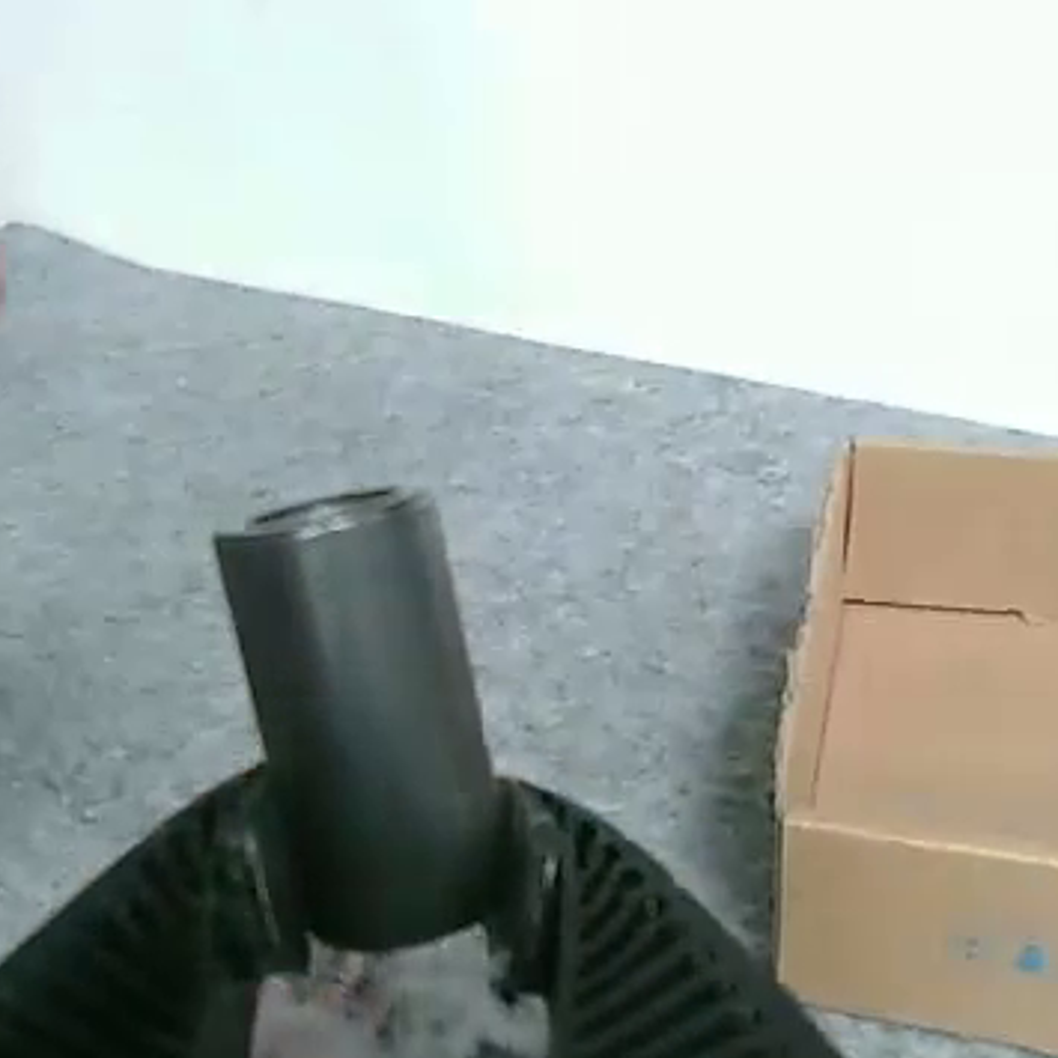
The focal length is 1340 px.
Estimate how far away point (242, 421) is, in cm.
52.3
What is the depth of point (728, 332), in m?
0.511
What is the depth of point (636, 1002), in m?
0.096
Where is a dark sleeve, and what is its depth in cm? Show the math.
Pixel: (356, 701)
Opposite edges: (264, 746), (479, 695)
Size in the image = sqrt((479 - 264)^2 + (746 - 695)^2) = 221 px
Physical size: about 1.9 cm
Depth = focal length * physical size / size in the image = 1340 * 1.9 / 221 = 11.5 cm
